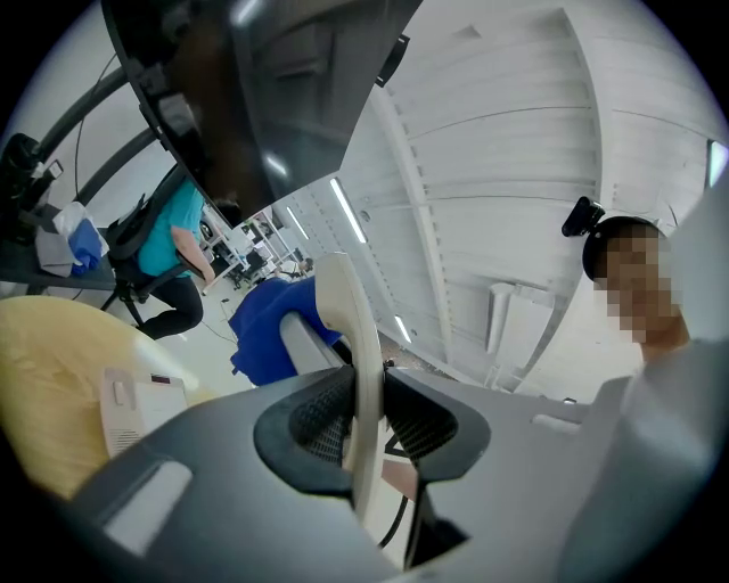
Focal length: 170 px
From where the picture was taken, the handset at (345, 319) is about 4.5 in away.
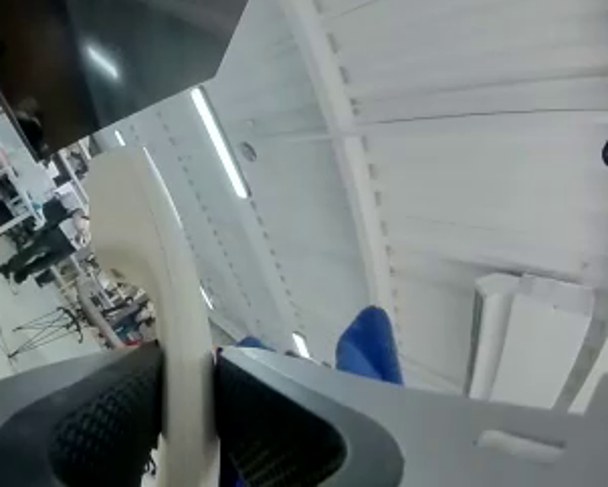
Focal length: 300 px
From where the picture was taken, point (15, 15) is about 9.5 in away.
